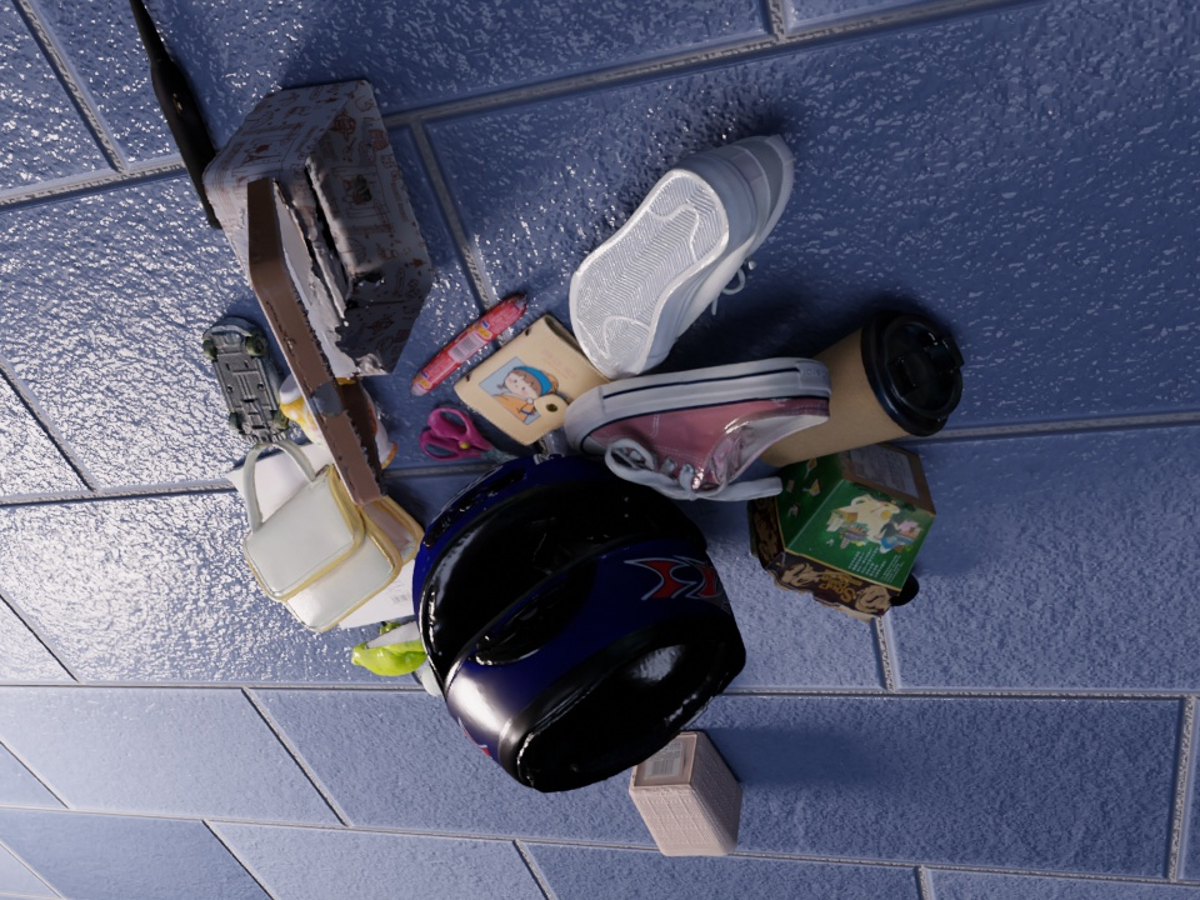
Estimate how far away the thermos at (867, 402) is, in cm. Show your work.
Edges: (766, 451), (954, 410)
Actual size across the line of sight ~ 13.8 cm
Apparent size = sqrt((954 - 766)**2 + (451 - 410)**2) = 192 px
Focal length ~ 1150 px
Distance = focal length * actual size / apparent size = 1150 * 13.8 / 192 = 82.7 cm
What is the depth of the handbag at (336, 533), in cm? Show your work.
Edges: (305, 448), (306, 627)
Actual size across the line of sight ~ 16.7 cm
Apparent size = sqrt((306 - 305)**2 + (627 - 448)**2) = 179 px
Distance = focal length * actual size / apparent size = 1150 * 16.7 / 179 = 107.3 cm
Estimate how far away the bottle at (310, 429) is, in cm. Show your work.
Edges: (280, 409), (395, 444)
Actual size across the line of sight ~ 10.2 cm
Apparent size = sqrt((395 - 280)**2 + (444 - 409)**2) = 120 px
Distance = focal length * actual size / apparent size = 1150 * 10.2 / 120 = 97.8 cm
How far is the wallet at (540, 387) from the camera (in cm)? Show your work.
Edges: (472, 411), (570, 332)
Actual size across the line of sight ~ 10.1 cm
Apparent size = sqrt((570 - 472)**2 + (411 - 332)**2) = 126 px
Distance = focal length * actual size / apparent size = 1150 * 10.1 / 126 = 92.2 cm
